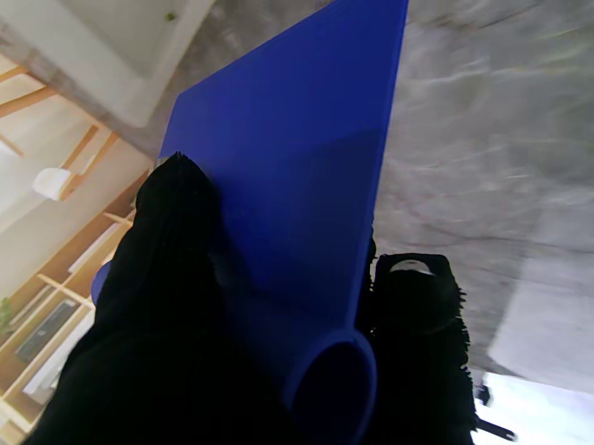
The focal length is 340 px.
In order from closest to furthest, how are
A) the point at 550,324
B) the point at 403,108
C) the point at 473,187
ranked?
1. the point at 403,108
2. the point at 473,187
3. the point at 550,324

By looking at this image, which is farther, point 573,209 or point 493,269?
point 493,269

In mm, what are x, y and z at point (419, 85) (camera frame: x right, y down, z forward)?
(65, -74, 190)

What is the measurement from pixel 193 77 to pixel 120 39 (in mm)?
75

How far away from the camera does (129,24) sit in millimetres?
260

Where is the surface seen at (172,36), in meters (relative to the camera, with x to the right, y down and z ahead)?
(-0.094, -0.140, 0.247)

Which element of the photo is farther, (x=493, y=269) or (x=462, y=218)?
(x=493, y=269)

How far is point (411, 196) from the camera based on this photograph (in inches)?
10.66

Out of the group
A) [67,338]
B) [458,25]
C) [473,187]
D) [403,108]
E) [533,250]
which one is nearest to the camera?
[458,25]

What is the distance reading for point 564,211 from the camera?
0.696 feet

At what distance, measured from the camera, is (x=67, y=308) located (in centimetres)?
37.2

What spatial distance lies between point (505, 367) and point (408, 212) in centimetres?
32.7

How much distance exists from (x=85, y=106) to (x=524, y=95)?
534 mm

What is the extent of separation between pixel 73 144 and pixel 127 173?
0.280 ft

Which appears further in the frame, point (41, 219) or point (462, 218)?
point (41, 219)

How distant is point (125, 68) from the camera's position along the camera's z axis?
0.313 meters

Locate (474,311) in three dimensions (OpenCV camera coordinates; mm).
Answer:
(187, 95, 379)

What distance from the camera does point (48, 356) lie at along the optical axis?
0.343 m

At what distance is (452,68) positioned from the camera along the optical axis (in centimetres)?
17.4

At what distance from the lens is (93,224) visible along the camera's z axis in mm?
430

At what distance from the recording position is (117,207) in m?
0.459

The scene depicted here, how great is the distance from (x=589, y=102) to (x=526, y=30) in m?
0.044

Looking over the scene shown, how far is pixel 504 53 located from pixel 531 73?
15mm
